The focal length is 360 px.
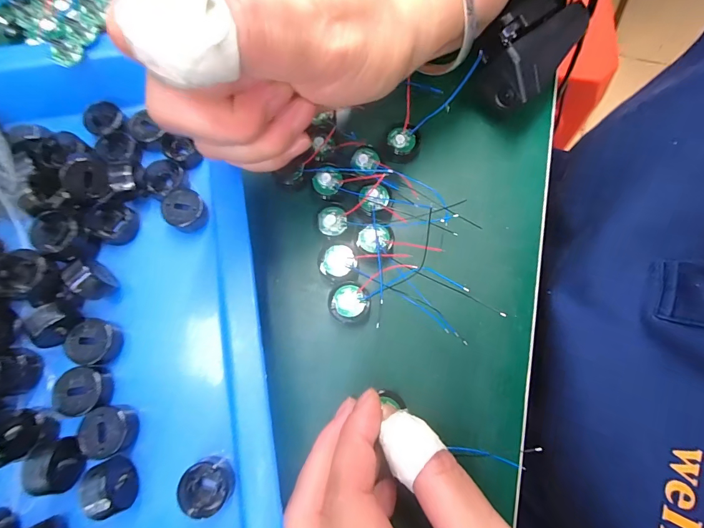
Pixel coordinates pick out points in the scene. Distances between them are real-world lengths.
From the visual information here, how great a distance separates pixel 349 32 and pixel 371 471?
0.152 m

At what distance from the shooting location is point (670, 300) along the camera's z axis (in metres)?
0.158

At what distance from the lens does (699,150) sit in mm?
148

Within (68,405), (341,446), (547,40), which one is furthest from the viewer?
(547,40)

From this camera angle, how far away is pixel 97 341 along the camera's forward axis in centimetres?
16.6

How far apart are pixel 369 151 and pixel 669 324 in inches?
6.40

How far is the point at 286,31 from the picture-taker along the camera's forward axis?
101 mm

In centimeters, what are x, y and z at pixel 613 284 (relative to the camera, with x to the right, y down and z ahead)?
(13.1, 1.0, 17.9)

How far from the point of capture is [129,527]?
15.5 centimetres

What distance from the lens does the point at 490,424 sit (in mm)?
166

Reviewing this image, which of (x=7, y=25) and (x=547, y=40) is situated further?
(x=7, y=25)

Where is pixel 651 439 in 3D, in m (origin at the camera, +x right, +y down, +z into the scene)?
(0.124, 0.072, 0.147)

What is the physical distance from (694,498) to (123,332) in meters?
0.249

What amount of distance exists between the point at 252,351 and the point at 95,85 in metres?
0.177

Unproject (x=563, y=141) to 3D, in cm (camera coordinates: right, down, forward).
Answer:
(39.6, -22.9, 66.6)

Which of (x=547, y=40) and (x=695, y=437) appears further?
(x=547, y=40)

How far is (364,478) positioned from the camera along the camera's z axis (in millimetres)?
126

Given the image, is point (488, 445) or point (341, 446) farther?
point (488, 445)

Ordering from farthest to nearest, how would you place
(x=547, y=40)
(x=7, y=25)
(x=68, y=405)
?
(x=7, y=25)
(x=547, y=40)
(x=68, y=405)

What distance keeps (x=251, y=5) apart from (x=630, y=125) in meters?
0.178

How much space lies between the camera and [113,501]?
143mm

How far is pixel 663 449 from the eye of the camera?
0.142 meters

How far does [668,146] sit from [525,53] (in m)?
0.080
